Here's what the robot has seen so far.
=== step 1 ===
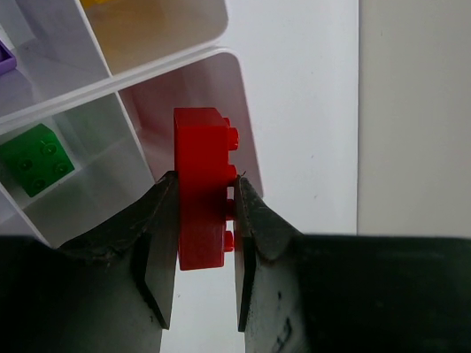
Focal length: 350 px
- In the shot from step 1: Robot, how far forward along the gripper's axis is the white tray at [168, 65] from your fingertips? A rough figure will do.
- About 3 centimeters.
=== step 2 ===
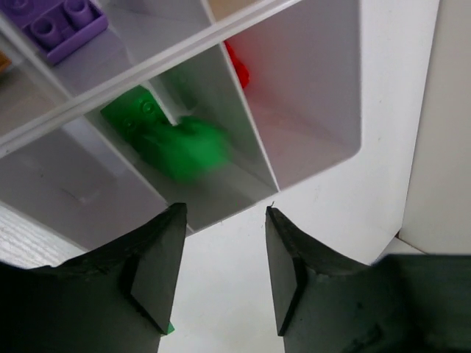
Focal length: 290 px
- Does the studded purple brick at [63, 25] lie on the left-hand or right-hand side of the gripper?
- Left.
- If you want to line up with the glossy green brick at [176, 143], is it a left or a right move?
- Left.
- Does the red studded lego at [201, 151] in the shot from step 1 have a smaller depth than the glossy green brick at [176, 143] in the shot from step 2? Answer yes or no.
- Yes.
